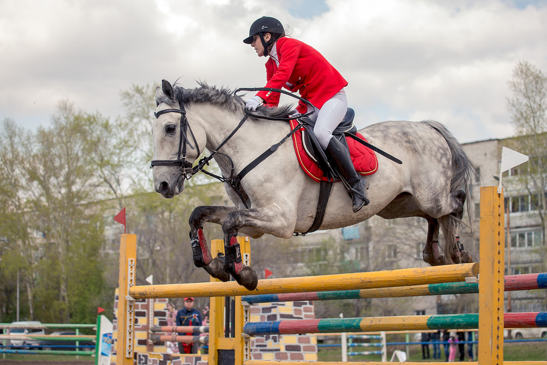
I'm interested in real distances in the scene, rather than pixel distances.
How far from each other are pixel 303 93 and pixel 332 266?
2067 inches

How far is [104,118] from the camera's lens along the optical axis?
58.2 meters

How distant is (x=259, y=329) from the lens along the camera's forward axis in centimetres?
852

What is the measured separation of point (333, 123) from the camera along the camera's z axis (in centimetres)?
827

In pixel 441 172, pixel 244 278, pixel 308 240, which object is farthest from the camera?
pixel 308 240

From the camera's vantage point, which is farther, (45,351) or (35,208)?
(35,208)

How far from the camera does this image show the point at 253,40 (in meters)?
8.49

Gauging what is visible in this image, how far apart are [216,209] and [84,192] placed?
50986mm

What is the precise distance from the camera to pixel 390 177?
29.1 feet

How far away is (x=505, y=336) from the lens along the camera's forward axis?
43.9 meters

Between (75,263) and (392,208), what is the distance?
51584mm

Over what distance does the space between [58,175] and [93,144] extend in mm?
2882

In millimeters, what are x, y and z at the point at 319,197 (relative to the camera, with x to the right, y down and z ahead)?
(347, 116, 8203)

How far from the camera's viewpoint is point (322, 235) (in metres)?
74.2

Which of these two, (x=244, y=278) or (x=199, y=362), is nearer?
(x=244, y=278)

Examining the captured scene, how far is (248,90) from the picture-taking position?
8547 millimetres

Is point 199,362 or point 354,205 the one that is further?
point 199,362

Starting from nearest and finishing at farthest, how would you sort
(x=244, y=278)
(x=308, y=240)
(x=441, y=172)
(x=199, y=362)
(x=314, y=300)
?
1. (x=244, y=278)
2. (x=314, y=300)
3. (x=441, y=172)
4. (x=199, y=362)
5. (x=308, y=240)

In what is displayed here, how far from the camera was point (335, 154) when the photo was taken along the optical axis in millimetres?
8000

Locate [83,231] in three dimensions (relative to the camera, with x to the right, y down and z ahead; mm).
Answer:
(-10456, 2680, 60125)

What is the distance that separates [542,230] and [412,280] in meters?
48.4

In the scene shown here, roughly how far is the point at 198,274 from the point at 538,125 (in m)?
16.8

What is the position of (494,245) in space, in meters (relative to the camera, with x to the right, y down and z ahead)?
(1.09, 0.31, 5.40)
